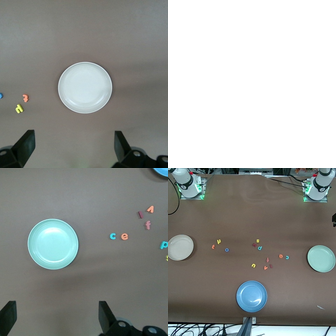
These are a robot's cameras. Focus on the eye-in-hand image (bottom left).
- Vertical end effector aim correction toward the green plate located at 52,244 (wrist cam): Up.
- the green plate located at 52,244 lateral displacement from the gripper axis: 1.8 inches to the left.
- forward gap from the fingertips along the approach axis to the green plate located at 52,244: 15.8 inches.
